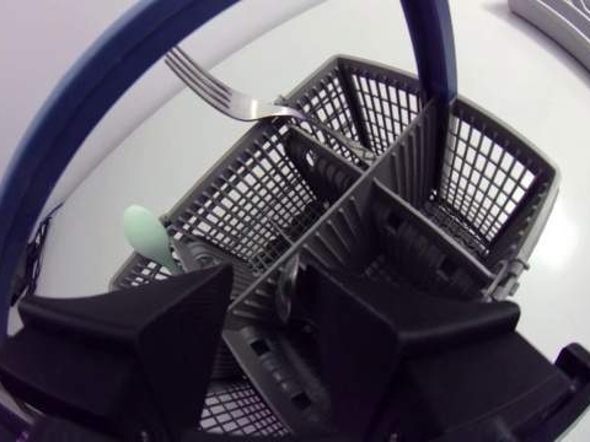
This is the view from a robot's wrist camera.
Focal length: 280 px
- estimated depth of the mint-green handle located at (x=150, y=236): 146 mm
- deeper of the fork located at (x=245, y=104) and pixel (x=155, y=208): Pixel (x=155, y=208)
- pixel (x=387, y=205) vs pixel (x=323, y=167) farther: Pixel (x=323, y=167)
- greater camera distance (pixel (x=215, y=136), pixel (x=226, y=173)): Pixel (x=215, y=136)
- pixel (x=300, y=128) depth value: 161 mm
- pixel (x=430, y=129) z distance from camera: 133 mm
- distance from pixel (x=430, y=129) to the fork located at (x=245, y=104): 103 mm
